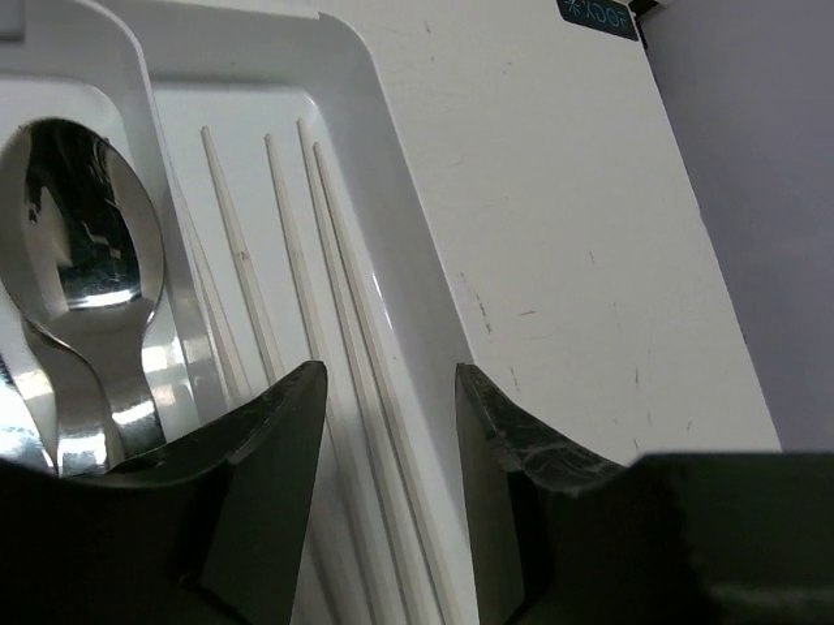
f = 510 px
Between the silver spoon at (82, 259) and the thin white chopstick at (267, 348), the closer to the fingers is the thin white chopstick.
